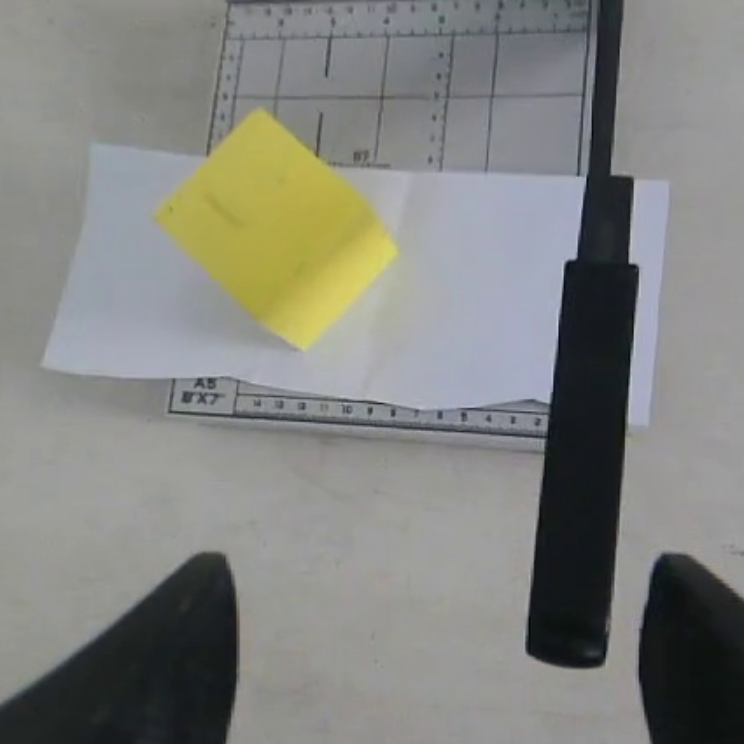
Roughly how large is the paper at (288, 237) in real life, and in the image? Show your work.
True size ≈ 8.3 cm
Edges: (207, 160), (355, 301)
Size in the image = sqrt((355 - 207)^2 + (301 - 160)^2) = 204 px
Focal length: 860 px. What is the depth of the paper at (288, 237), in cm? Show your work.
Distance = focal length * true size / size in the image = 860 * 8.3 / 204 = 35.0 cm
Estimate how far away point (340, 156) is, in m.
0.397
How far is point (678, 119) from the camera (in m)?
0.407
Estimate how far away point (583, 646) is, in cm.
18.4
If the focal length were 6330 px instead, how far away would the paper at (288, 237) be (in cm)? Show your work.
Distance = focal length * true size / size in the image = 6330 * 8.3 / 204 = 257.5 cm
